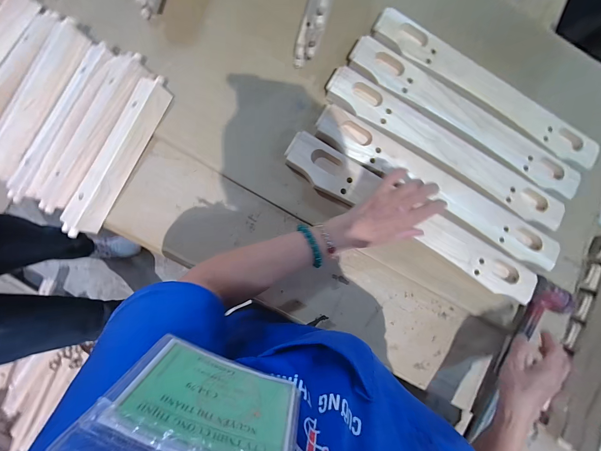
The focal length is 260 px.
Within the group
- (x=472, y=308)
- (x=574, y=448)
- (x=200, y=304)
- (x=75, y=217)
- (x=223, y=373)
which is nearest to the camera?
(x=223, y=373)

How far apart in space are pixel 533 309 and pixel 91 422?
1.934ft

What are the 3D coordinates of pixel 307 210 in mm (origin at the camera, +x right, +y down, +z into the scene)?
(11, -25, 430)

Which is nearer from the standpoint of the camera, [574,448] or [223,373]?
[223,373]

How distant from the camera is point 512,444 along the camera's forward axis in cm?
33.1

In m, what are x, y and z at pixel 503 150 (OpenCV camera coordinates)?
(0.366, -0.135, 0.463)

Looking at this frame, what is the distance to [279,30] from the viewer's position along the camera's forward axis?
1.528ft

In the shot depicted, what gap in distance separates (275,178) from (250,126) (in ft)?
0.32

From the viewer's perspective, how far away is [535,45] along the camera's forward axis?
0.46m

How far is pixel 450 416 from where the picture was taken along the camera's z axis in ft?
1.79

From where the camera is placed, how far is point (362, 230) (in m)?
0.35

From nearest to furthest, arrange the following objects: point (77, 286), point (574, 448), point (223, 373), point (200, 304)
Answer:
point (223, 373) < point (200, 304) < point (574, 448) < point (77, 286)

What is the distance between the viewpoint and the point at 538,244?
0.45 m

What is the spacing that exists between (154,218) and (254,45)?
1.160ft

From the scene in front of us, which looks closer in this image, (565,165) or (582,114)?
(565,165)

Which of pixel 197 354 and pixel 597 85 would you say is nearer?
pixel 197 354

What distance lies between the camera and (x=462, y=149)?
46.0cm

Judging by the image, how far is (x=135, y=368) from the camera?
0.15m

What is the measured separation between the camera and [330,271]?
43.5 centimetres

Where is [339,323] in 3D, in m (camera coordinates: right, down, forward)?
(0.064, 0.161, 0.423)

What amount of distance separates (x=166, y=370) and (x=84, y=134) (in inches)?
16.11

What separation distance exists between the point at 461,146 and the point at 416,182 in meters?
0.20

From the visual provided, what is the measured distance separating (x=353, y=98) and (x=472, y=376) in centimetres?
52.7
